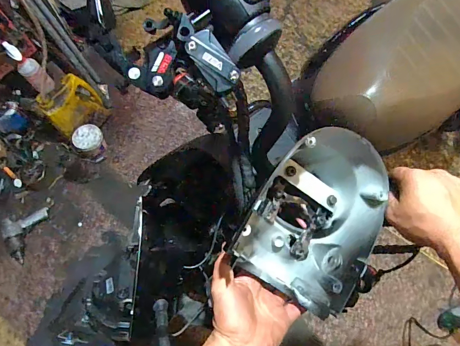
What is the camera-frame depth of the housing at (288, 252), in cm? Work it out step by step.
Opposite edges: (364, 137), (279, 292)
Actual span parallel to the image plane ≈ 21.8 cm
Apparent span = sqrt((364 - 279)^2 + (292 - 137)^2) = 177 px
Focal length ≈ 330 px
Distance = focal length * actual span / apparent span = 330 * 21.8 / 177 = 40.6 cm
